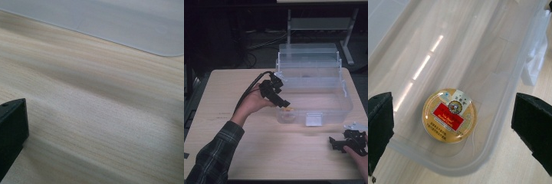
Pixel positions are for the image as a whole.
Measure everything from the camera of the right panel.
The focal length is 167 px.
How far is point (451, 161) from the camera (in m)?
0.219
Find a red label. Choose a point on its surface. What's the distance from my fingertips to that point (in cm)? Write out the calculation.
Where the fingertips would meet: at (452, 103), depth ≈ 11.4 cm
Red label: at (450, 115), depth ≈ 21.2 cm
Ahead = object depth − fingertip depth = 21.2 − 11.4 = 9.8 cm
Right of the fingertips ≈ 0.5 cm
Down from the fingertips ≈ 2.2 cm
Total distance = √(ahead² + right² + down²) = √(9.8² + 0.5² + 2.2²) = 10.1 cm
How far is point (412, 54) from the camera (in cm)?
27.0
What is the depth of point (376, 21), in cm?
29.0
